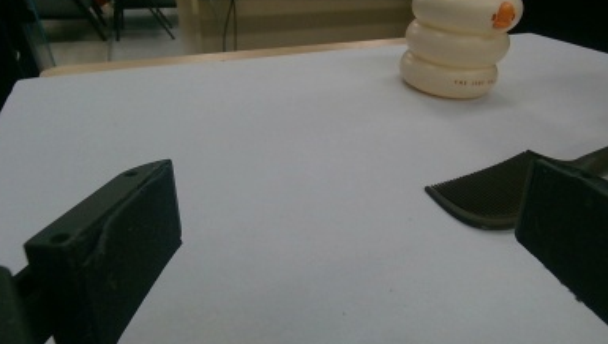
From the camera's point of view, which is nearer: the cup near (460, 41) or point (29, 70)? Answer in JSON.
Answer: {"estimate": "cup near (460, 41)"}
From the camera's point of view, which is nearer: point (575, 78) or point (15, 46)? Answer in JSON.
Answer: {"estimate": "point (575, 78)"}
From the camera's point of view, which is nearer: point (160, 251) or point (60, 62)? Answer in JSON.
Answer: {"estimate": "point (160, 251)"}
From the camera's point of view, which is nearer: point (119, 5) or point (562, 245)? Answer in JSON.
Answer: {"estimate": "point (562, 245)"}
